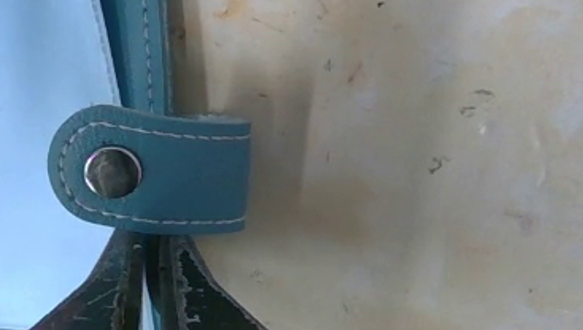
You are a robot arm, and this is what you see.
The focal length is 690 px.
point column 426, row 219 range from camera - 5.4 inches
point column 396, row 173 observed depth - 5.3 inches
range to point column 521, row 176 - 5.1 inches
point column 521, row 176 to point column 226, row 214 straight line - 2.1 inches
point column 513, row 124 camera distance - 5.0 inches
